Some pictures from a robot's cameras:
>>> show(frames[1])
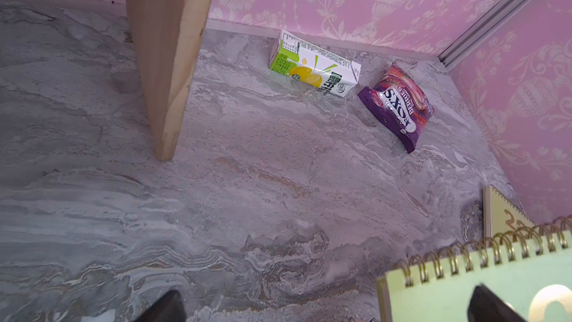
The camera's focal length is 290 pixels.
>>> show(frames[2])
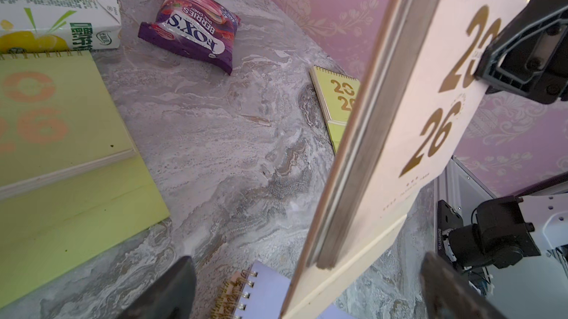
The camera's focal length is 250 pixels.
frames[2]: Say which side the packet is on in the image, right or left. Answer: left
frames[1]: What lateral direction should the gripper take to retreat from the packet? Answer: left
